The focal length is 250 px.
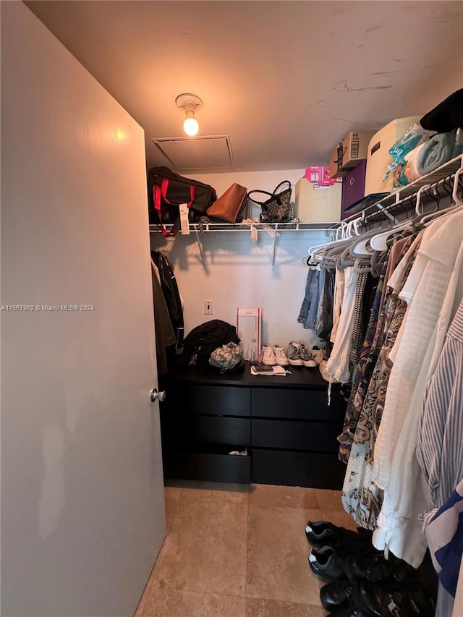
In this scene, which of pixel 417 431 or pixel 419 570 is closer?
pixel 417 431

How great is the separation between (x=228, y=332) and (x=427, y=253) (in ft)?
5.27

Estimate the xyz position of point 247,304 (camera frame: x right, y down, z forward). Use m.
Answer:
(0.14, -0.04, 2.20)

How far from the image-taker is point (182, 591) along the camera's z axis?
1.19m

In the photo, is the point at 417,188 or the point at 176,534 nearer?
the point at 417,188

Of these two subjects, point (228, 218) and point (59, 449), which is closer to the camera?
point (59, 449)

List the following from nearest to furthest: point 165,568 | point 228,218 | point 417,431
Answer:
point 417,431 < point 165,568 < point 228,218

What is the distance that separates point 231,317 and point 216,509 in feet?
4.44

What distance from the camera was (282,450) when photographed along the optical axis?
1.75 metres

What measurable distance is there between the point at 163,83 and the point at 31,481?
4.93 ft

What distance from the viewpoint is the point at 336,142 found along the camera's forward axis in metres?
1.59

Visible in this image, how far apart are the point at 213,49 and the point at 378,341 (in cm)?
122

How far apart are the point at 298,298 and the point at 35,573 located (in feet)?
6.61

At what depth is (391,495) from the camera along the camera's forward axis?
0.68 metres

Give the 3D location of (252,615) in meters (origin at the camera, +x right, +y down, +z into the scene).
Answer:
(0.09, 1.35, 1.10)

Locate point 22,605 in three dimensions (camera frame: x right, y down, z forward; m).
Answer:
(-0.48, 0.69, 0.58)

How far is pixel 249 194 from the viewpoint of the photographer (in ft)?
6.69

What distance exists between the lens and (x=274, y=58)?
973mm

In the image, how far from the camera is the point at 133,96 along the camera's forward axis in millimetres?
1191

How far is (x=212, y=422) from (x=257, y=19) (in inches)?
78.4

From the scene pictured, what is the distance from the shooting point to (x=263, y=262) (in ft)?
7.06

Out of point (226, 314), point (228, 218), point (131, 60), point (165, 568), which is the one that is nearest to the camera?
point (131, 60)

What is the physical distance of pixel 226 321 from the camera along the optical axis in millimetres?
2229
